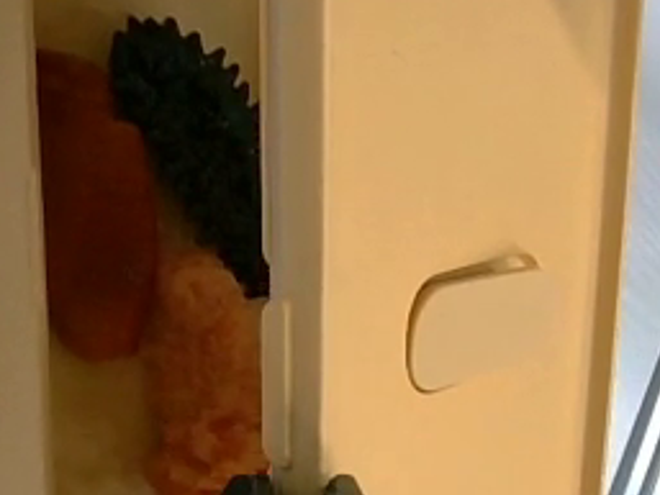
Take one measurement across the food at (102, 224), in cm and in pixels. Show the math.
Real size: about 6.2 cm
Edges: (94, 65), (109, 359)
Size in pixels = sqrt((109 - 94)^2 + (359 - 65)^2) = 294 px
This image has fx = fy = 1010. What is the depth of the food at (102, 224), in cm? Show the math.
Distance from the camera = focal length * real size / size in pixels = 1010 * 6.2 / 294 = 21.3 cm
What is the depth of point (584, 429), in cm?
21.0
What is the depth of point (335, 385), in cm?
14.2
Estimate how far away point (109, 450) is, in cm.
23.4
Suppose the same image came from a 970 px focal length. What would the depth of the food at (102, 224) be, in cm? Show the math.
Distance from the camera = focal length * real size / size in pixels = 970 * 6.2 / 294 = 20.5 cm
